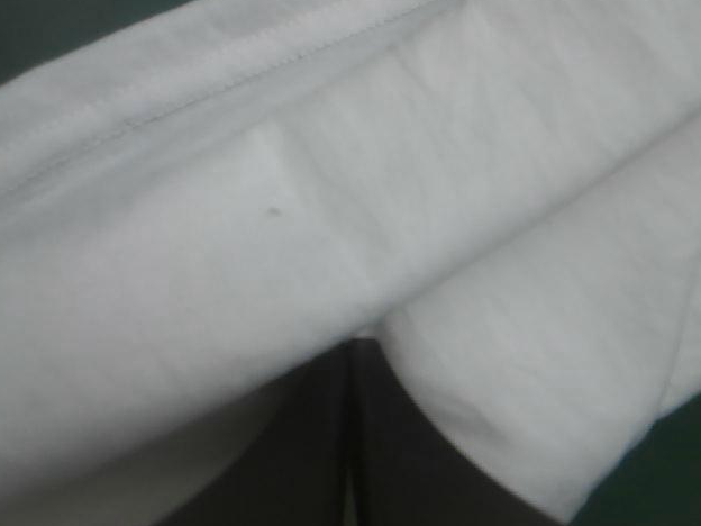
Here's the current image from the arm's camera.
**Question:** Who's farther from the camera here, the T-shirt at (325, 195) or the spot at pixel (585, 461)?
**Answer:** the spot at pixel (585, 461)

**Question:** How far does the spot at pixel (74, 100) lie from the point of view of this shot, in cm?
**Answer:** approximately 10.4 centimeters

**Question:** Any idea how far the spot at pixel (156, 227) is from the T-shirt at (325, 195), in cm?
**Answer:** approximately 3.0 centimeters

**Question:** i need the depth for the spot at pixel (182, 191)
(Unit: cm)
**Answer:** approximately 9.7 centimeters

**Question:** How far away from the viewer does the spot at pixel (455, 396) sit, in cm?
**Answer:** approximately 11.8 centimeters

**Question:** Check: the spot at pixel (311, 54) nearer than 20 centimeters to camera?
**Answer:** yes

